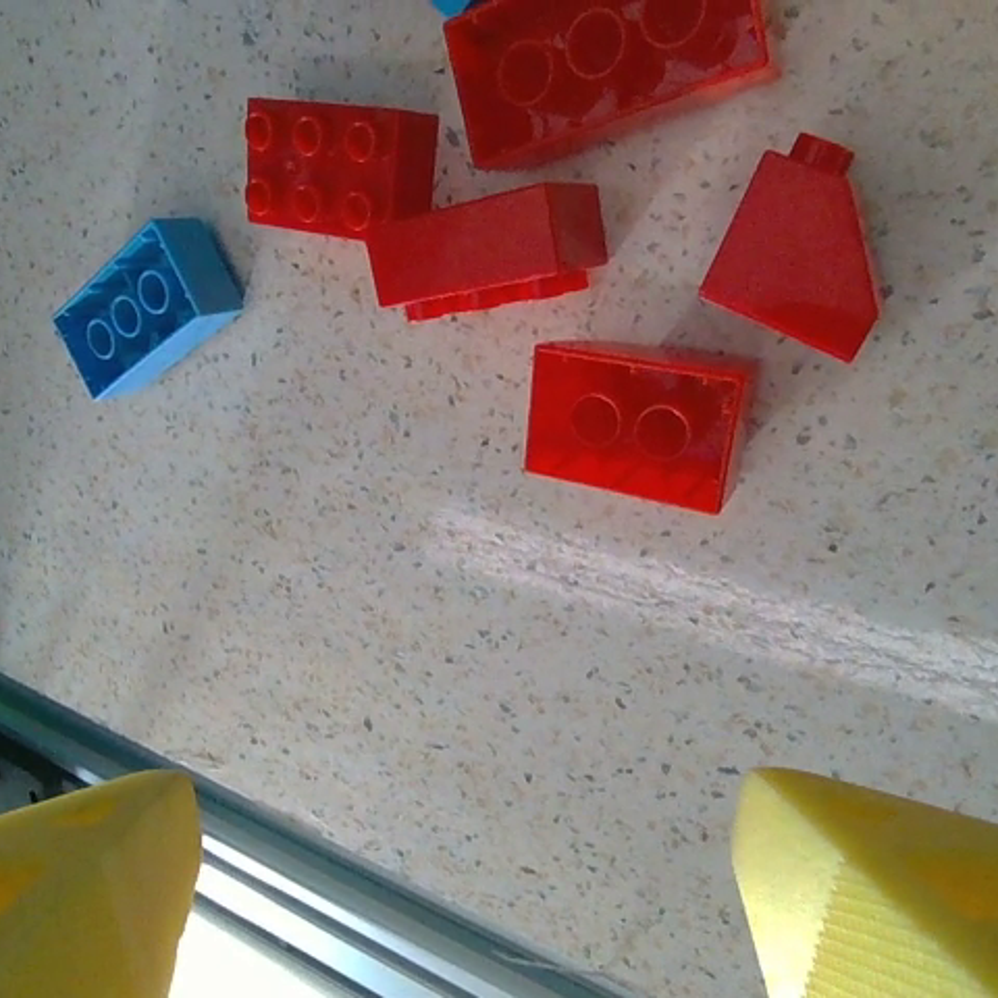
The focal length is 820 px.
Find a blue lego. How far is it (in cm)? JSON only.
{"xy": [144, 308], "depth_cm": 25.3}
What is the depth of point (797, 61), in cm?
16.6
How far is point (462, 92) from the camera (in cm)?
17.9
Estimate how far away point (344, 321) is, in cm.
24.2
